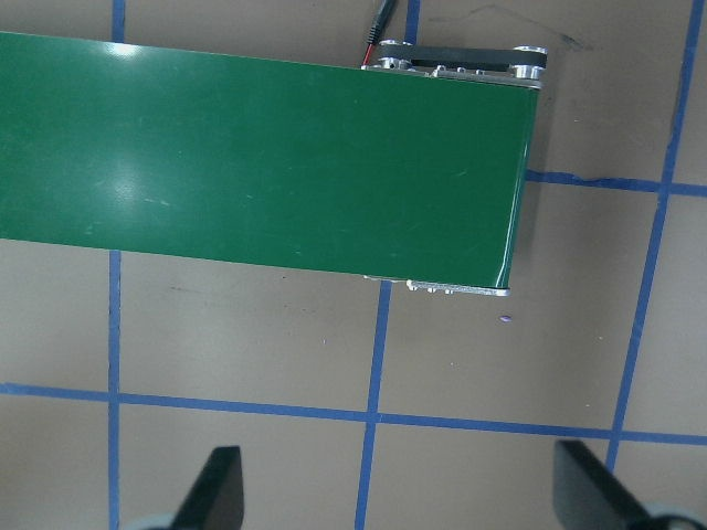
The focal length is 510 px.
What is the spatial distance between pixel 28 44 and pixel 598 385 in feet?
1.806

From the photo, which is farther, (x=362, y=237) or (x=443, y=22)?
(x=443, y=22)

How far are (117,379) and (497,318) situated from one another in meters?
0.359

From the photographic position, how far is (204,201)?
14.97 inches

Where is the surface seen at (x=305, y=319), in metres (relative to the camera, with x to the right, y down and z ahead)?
(-0.048, 0.051, 0.469)

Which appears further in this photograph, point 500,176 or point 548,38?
point 548,38

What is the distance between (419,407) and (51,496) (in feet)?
1.220

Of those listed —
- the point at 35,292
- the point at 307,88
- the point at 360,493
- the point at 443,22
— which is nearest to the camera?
the point at 307,88

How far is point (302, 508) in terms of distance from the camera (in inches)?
19.89

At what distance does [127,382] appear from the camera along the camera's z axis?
479mm

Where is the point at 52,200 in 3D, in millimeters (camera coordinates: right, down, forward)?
(-227, -48, 379)

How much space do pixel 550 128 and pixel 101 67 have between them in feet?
1.176

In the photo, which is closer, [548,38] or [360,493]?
[548,38]

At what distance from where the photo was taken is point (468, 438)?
0.494 meters

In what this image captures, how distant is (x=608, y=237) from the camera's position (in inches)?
18.07

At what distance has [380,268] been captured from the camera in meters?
0.390

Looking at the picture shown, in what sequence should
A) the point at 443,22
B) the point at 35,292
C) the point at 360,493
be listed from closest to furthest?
the point at 443,22
the point at 35,292
the point at 360,493

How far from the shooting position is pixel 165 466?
495 millimetres

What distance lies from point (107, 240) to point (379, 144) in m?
0.216

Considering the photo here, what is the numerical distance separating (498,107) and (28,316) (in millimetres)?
445

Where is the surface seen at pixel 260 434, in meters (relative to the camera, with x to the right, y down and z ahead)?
(-0.094, 0.163, 0.490)

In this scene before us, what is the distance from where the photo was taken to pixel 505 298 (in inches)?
18.42

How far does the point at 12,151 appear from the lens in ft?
1.221
